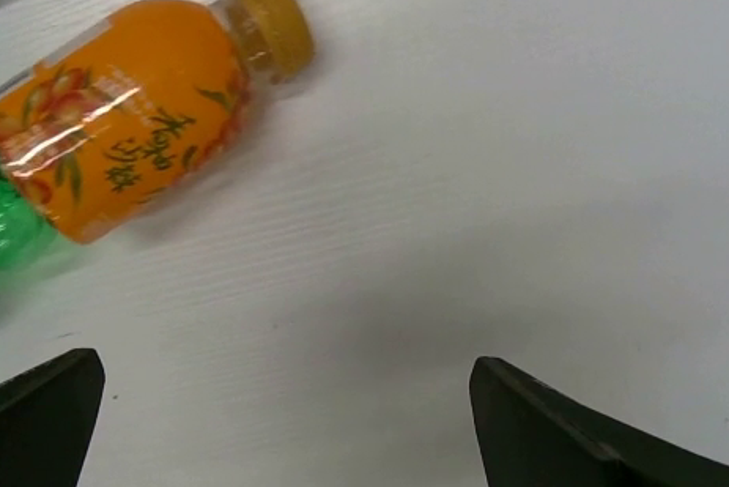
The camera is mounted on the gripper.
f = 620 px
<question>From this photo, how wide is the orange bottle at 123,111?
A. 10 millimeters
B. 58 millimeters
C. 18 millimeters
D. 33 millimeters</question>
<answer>B</answer>
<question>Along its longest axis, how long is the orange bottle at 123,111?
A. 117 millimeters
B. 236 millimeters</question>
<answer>A</answer>
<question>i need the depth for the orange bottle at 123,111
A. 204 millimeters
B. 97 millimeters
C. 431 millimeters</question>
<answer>A</answer>
